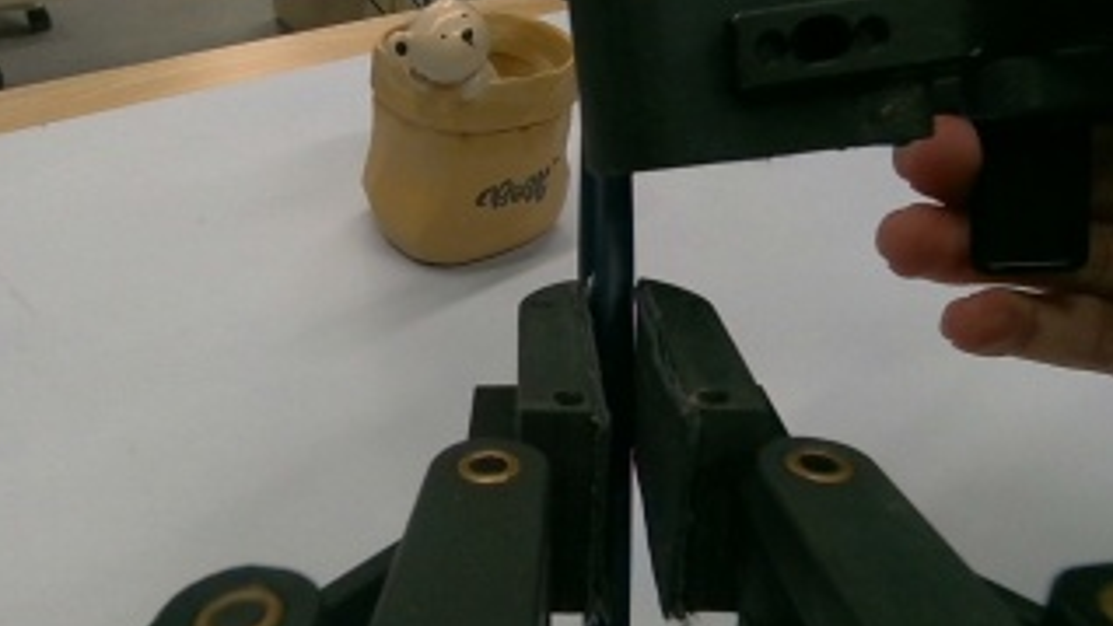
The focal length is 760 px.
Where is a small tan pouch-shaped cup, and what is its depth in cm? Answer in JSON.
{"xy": [467, 155], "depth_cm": 27.3}
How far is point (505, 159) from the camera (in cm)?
27.9
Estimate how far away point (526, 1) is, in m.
0.602
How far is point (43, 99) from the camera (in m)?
0.418
